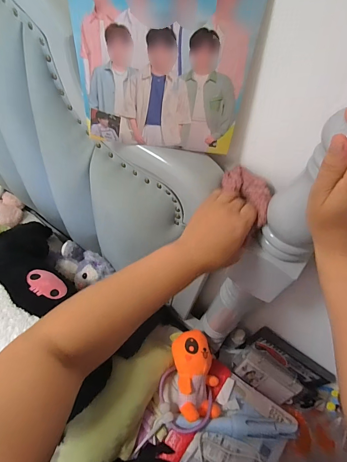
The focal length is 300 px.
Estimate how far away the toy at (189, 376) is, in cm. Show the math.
Endpoints: (190, 330), (201, 417)
True size ≈ 22.6 cm
Apparent size = sqrt((201 - 190)^2 + (417 - 330)^2) = 88 px
Depth = focal length * true size / apparent size = 300 * 22.6 / 88 = 77.0 cm
